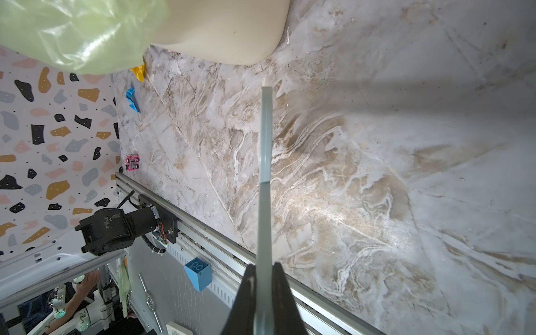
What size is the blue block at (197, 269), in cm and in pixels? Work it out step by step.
Actual size: about 6.2 cm
Edge pixels: (192, 259), (207, 285)
Size in the image = sqrt((207 - 192)^2 + (285 - 259)^2) = 30 px
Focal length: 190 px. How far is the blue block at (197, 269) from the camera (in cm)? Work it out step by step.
Distance = focal length * actual size / size in the image = 190 * 6.2 / 30 = 39.3 cm
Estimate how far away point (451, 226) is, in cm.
16.8
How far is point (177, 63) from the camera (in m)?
0.376
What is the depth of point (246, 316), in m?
0.063
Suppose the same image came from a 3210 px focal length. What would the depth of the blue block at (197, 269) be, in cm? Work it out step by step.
Distance = focal length * actual size / size in the image = 3210 * 6.2 / 30 = 663.4 cm
